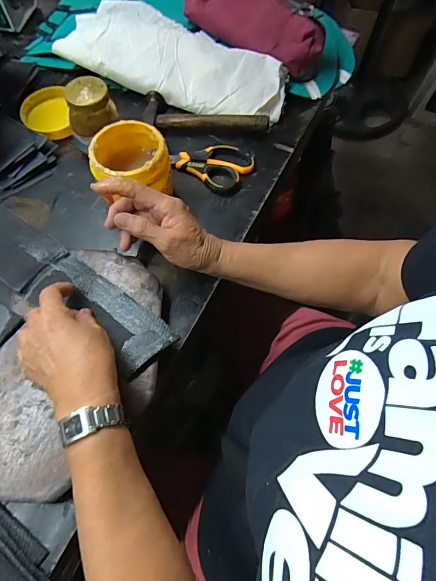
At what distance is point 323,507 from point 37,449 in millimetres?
271

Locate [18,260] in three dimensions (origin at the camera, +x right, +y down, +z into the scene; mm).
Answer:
(-238, -35, 436)

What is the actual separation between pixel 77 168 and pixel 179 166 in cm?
14.9

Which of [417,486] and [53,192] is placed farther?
[53,192]

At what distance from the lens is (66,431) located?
29.0 cm

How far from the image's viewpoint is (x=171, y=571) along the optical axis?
0.854 feet

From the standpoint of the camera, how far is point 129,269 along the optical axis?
43.9cm

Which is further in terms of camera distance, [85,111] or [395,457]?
[85,111]

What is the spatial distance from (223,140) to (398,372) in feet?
1.441

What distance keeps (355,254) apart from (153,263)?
242 mm

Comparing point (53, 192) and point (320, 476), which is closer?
point (320, 476)

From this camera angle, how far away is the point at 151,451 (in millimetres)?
742

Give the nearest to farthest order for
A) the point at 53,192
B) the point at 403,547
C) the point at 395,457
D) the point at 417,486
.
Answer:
1. the point at 403,547
2. the point at 417,486
3. the point at 395,457
4. the point at 53,192

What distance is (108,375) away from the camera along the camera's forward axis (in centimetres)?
31.6

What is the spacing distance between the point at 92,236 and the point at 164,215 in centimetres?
13.5

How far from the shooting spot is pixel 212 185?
51.1 cm

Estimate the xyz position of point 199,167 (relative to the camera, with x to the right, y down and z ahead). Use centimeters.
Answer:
(-2.6, -17.4, 52.2)

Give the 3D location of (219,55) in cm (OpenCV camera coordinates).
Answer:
(0.2, -35.9, 57.0)

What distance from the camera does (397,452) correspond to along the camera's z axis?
0.215m

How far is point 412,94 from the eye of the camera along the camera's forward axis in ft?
5.063

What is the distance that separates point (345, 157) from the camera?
1.470 metres

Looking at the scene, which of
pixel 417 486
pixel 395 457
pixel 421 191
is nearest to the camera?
pixel 417 486

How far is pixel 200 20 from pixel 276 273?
45.3 cm
